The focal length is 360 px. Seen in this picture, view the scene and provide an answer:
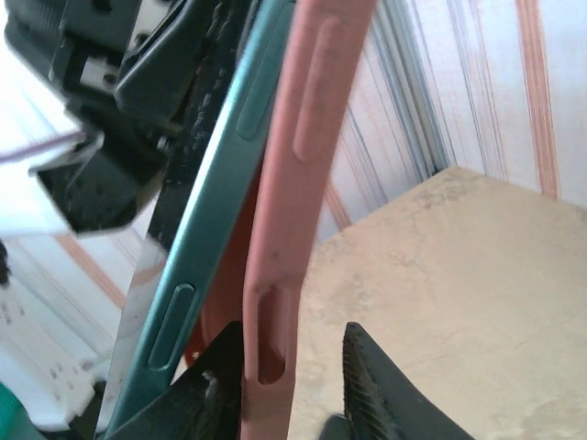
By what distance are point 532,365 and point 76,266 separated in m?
0.792

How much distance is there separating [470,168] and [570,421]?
53.1cm

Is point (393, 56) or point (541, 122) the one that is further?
point (393, 56)

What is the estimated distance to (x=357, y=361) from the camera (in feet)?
0.246

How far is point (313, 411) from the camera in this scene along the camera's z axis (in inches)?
18.55

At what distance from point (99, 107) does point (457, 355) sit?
46.6 cm

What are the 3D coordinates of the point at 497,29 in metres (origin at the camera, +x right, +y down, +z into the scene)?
(0.302, -0.276, 0.525)

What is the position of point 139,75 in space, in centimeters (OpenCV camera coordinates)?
(-4.9, -4.6, 11.6)

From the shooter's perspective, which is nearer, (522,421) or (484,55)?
(522,421)

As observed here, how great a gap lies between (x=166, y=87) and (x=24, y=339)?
439 mm

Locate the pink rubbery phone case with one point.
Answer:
[289,183]

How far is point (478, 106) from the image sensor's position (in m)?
0.646

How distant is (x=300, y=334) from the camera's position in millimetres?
596

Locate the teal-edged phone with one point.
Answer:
(215,211)

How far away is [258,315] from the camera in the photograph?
0.068 m

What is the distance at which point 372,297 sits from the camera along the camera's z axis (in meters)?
0.592

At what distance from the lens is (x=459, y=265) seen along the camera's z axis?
56.5 centimetres

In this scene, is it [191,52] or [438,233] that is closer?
[191,52]

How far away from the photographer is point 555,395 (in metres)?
0.365
